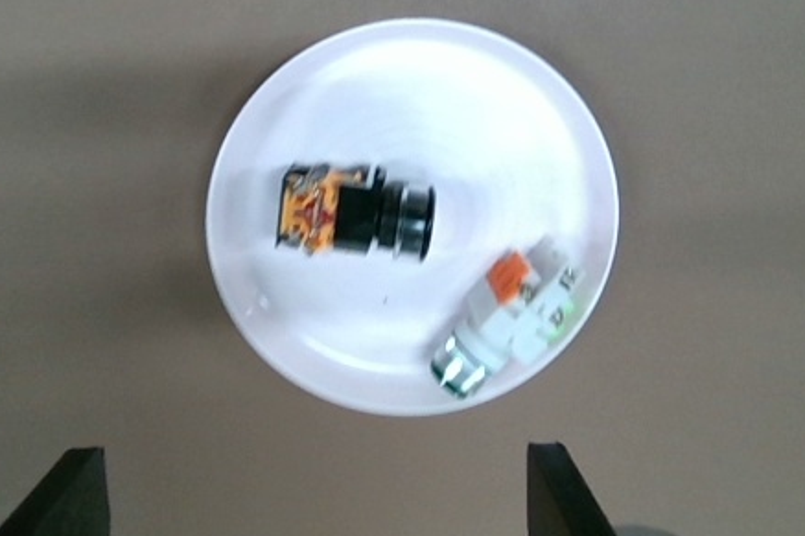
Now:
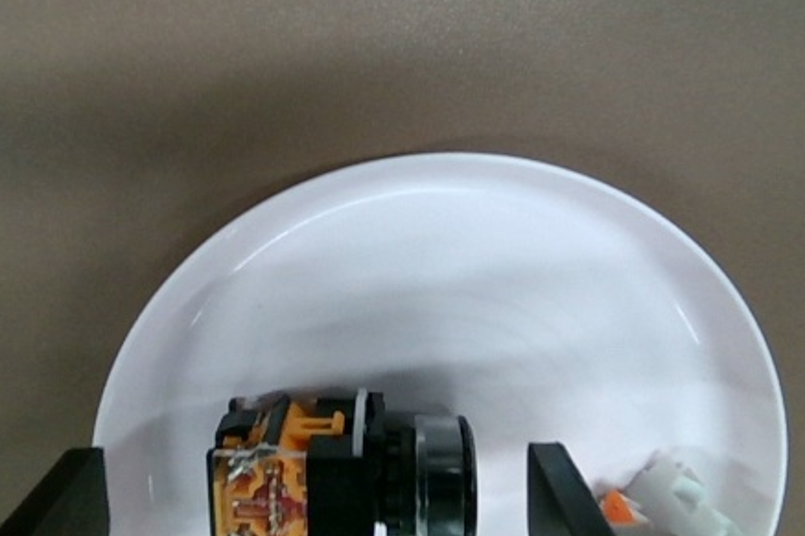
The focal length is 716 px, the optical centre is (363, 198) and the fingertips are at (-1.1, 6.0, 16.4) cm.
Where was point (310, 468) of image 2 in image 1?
[341, 193]
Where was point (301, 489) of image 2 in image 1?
[333, 205]
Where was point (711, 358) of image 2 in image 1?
[584, 178]
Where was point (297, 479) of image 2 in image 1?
[332, 199]
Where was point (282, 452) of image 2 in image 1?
[327, 182]
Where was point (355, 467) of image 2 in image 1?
[367, 195]
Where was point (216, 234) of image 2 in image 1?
[298, 55]
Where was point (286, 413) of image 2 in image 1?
[328, 170]
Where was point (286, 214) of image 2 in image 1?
[342, 49]
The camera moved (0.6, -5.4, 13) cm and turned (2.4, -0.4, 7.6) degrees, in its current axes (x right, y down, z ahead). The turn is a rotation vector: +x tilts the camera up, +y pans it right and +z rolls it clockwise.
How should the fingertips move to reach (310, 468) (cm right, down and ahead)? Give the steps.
Match in image 1: (341, 193)
Lens distortion: small
With the camera's turn undone = (341, 193) rotated by (-2.4, 0.4, -7.6) degrees = (347, 226)
Disparity in y = 226 - 468 = -242 px
Pixels from centre = 226 - 198 = 28 px
Depth = (focal length * move down - pixels from centre * move ahead) / disparity = (716 * (-5.4) - 28 * 13) / (-242) = (-3866.4 - 364) / (-242) = -4230.4 / (-242) = 17.5 cm
Right of the camera = (x - centre x) * depth / focal length = (310 - 363) * 17.5 / 716 = -1.3 cm
Down from the camera = (y - centre y) * depth / focal length = (468 - 198) * 17.5 / 716 = 6.6 cm
From the fingertips = (right, down, depth) - fingertips = (-1.3, 6.6, 17.5) - (-1.1, 6.0, 16.4) = (-0.2, 0.6, 1.1) cm
Between the fingers? maybe
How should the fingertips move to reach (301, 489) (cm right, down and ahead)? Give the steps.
Match in image 1: (333, 205)
Lens distortion: small
With the camera's turn undone = (333, 205) rotated by (-2.4, 0.4, -7.6) degrees = (341, 239)
Disparity in y = 239 - 489 = -250 px
Pixels from centre = 239 - 198 = 41 px
Depth = (focal length * move down - pixels from centre * move ahead) / disparity = (716 * (-5.4) - 41 * 13) / (-250) = (-3866.4 - 533) / (-250) = -4399.4 / (-250) = 17.6 cm
Right of the camera = (x - centre x) * depth / focal length = (301 - 363) * 17.6 / 716 = -1.5 cm
Down from the camera = (y - centre y) * depth / focal length = (489 - 198) * 17.6 / 716 = 7.2 cm
From the fingertips = (right, down, depth) - fingertips = (-1.5, 7.2, 17.6) - (-1.1, 6.0, 16.4) = (-0.4, 1.2, 1.2) cm
Between the fingers? maybe
